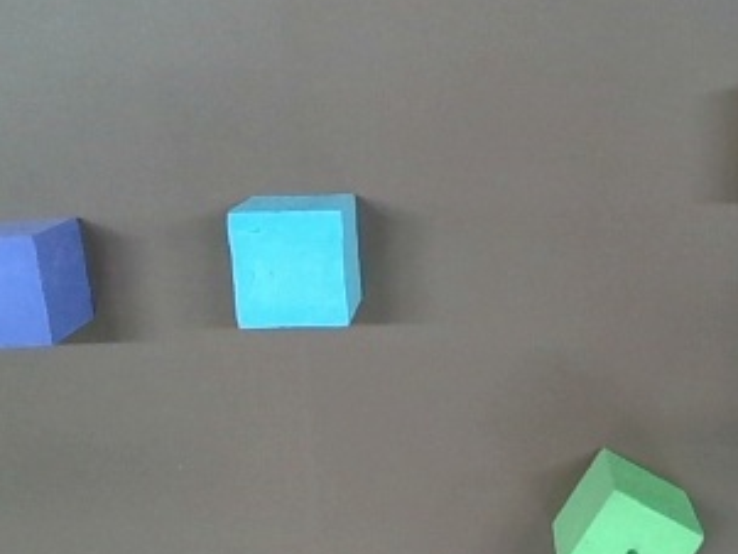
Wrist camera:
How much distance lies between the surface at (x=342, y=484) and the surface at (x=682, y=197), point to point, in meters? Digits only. 0.267
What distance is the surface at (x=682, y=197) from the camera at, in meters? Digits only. 0.522
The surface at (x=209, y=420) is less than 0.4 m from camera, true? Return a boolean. false
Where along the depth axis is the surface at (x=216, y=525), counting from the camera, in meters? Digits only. 0.604
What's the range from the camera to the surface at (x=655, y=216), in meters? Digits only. 0.526
